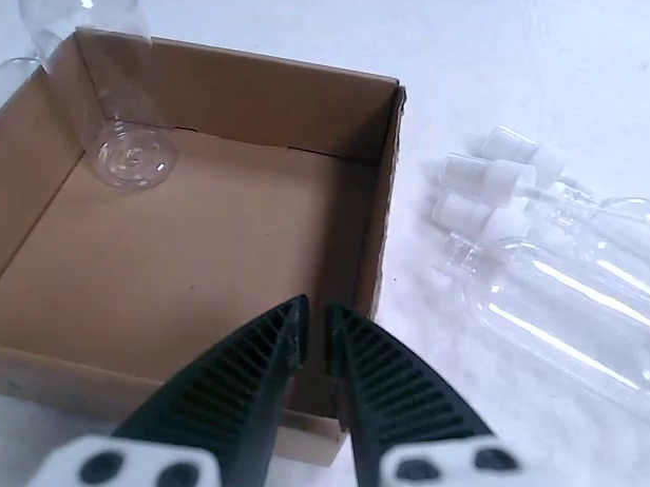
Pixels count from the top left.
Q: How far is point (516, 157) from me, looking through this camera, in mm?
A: 243 mm.
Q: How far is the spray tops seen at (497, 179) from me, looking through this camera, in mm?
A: 218 mm.
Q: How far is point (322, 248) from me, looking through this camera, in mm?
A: 221 mm.
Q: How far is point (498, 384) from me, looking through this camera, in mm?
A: 191 mm.
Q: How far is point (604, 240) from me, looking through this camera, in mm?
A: 229 mm.
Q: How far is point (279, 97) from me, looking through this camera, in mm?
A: 225 mm.
